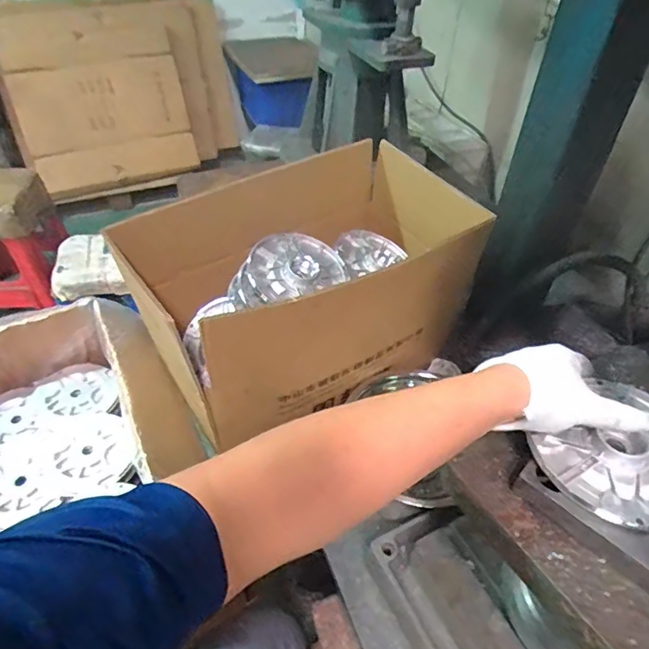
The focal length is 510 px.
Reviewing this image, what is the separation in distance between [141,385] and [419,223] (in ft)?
1.689

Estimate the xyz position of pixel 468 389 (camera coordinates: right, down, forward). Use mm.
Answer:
(105, 47, 376)

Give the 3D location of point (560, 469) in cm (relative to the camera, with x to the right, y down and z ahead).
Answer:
(18.5, 11.3, 40.2)

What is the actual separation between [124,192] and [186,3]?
2.798ft

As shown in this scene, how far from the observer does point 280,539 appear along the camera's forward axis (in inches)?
12.55

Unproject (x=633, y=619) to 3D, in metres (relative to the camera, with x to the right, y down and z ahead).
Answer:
(0.210, 0.200, 0.348)

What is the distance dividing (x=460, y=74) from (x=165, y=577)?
1.751m

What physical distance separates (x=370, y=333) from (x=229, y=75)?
7.047 feet

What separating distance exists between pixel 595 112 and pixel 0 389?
3.259ft

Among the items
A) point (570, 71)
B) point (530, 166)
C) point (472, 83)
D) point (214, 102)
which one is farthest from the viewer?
point (214, 102)

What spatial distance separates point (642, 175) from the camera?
1.095 m

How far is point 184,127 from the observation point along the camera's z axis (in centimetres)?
240.6

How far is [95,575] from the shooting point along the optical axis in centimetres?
24.9

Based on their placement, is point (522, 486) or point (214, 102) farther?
point (214, 102)

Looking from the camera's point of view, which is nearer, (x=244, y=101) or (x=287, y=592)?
(x=287, y=592)

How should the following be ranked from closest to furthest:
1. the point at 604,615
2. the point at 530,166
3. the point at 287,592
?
the point at 604,615 < the point at 530,166 < the point at 287,592

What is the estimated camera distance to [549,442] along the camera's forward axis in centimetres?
41.8

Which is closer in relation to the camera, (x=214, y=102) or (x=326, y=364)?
(x=326, y=364)

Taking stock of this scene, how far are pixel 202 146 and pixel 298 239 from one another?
210.0 cm

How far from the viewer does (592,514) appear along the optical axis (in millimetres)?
380

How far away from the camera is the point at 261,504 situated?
0.314 meters

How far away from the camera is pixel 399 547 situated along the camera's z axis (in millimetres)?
646

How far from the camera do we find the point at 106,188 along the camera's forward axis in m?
2.342
